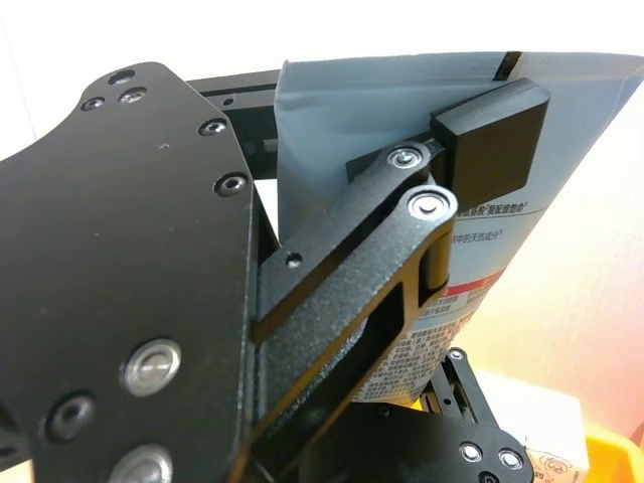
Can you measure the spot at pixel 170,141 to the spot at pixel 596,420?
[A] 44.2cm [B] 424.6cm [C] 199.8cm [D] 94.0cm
A

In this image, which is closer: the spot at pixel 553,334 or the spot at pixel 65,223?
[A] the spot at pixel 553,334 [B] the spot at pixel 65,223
B

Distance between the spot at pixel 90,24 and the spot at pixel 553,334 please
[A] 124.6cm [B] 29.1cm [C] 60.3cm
C

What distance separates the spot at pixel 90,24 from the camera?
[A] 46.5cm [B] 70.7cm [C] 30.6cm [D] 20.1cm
A

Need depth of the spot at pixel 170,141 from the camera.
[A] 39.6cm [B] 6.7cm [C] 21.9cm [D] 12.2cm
B

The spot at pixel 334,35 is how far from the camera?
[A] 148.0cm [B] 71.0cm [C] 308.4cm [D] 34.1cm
D

